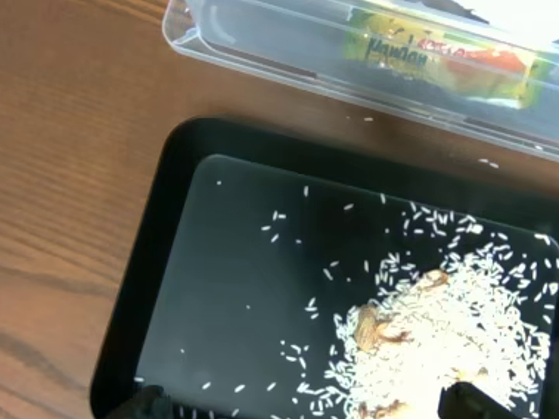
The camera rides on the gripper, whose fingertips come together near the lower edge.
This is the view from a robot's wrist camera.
> Does the end effector have to travel left to line up with the black tray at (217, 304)? (Y/N)
Y.
> How much approach distance remains between the fingertips and the black tray?
18.2 centimetres.
